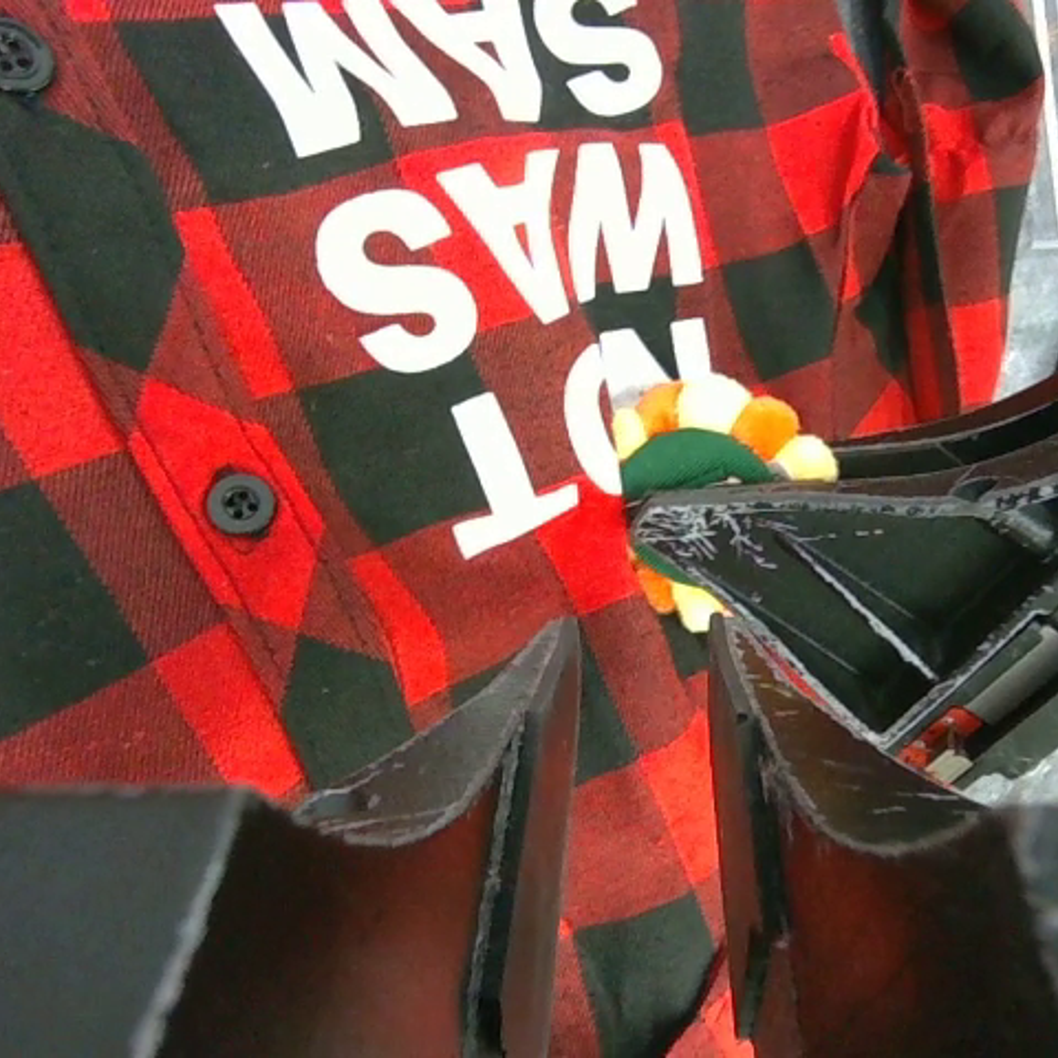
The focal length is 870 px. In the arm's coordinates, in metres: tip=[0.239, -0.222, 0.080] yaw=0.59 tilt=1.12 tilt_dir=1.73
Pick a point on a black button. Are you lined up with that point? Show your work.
Black button: pixel (239, 497)
Going straight down, the gripper lands at: (466, 631)
Error right in the image ≈ -0.049 m
Error up in the image ≈ 0.027 m
Image right, in the arm's axes = (cos(yaw), sin(yaw)) = (cos(0.59), sin(0.59)) = (0.831, 0.556)
Image up, in the arm's axes = (-sin(yaw), cos(yaw)) = (-0.556, 0.831)
Move = error right × image right + error up × image up = -0.049 × (0.831, 0.556) + 0.027 × (-0.556, 0.831) = (-0.056, -0.005) m
New position = tip + move = (0.239, -0.222) + (-0.056, -0.005) = (0.183, -0.227) m
Distance to move = √((-0.056)² + (-0.005)²) = 0.056 m
Lined up (within 0.02 m)? 0.056 ≥ 0.02, so no
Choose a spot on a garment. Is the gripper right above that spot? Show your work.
Garment: pixel (371, 287)
Going straight down, the gripper lands at: (466, 631)
Error right in the image ≈ -0.025 m
Error up in the image ≈ 0.074 m
Image right, in the arm's axes = (cos(yaw), sin(yaw)) = (cos(0.59), sin(0.59)) = (0.831, 0.556)
Image up, in the arm's axes = (-sin(yaw), cos(yaw)) = (-0.556, 0.831)
Move = error right × image right + error up × image up = -0.025 × (0.831, 0.556) + 0.074 × (-0.556, 0.831) = (-0.062, 0.048) m
New position = tip + move = (0.239, -0.222) + (-0.062, 0.048) = (0.177, -0.174) m
Distance to move = √((-0.062)² + 0.048²) = 0.078 m
Lined up (within 0.02 m)? 0.078 ≥ 0.02, so no
